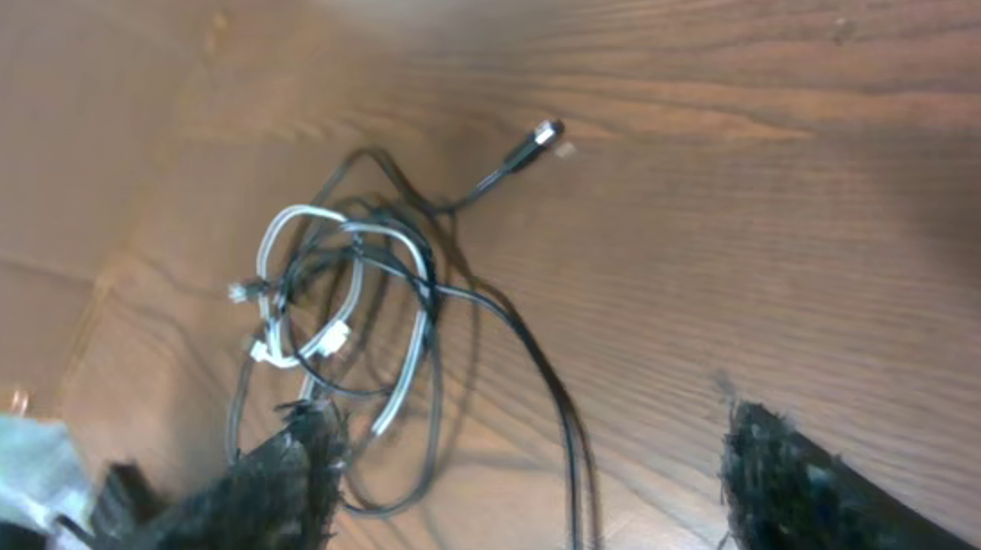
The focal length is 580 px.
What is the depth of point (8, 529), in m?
0.404
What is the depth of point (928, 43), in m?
0.235
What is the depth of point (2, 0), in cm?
76.8
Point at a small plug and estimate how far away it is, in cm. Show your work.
Pixel: (542, 138)
Opposite edges: (506, 172), (560, 122)
Size in the image = sqrt((560 - 506)**2 + (172 - 122)**2) = 74 px
Actual size ~ 4.7 cm
Distance from the camera = focal length * actual size / size in the image = 580 * 4.7 / 74 = 36.8 cm
